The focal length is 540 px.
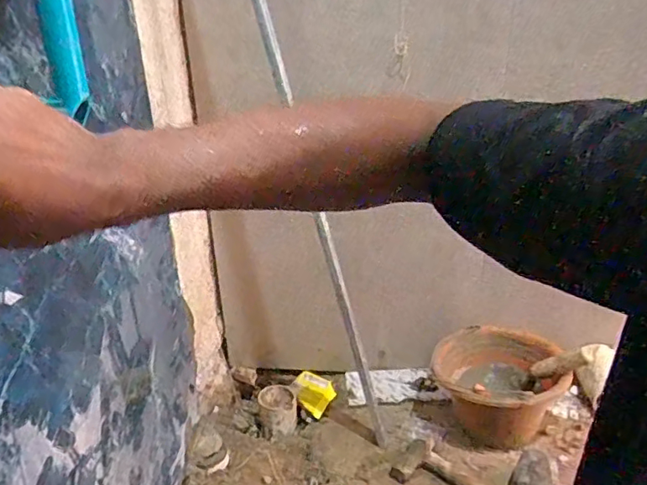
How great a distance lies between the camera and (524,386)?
1172 mm

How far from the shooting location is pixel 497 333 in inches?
46.94

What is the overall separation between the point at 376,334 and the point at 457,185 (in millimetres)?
956

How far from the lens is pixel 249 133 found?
109.1 centimetres

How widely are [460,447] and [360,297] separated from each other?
1.208ft

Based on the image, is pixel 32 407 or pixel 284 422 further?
pixel 284 422

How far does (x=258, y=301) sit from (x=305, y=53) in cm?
57.2

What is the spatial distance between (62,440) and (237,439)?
64.6cm

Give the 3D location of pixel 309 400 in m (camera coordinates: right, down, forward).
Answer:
(-0.034, 0.375, 1.279)

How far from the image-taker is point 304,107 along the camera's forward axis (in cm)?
116.7

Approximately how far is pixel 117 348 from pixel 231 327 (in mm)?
584

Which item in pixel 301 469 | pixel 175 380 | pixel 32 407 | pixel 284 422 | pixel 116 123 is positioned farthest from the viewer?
pixel 284 422

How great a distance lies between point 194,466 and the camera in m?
1.070

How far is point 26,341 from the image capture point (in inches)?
21.53

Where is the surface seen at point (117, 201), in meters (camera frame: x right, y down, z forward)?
(-0.117, -0.023, 0.301)

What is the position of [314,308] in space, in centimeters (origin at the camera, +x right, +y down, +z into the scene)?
(-2.3, 15.6, 127.8)

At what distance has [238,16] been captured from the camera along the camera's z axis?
1.011 meters

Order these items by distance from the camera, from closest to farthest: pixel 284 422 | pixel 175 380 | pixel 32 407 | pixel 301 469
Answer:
pixel 32 407, pixel 175 380, pixel 301 469, pixel 284 422

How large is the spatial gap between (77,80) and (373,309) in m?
0.861

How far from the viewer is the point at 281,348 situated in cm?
134.8

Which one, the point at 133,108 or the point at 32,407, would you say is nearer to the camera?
the point at 32,407

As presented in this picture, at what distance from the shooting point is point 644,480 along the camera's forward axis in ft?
1.013

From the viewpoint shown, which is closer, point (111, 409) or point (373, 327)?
point (111, 409)
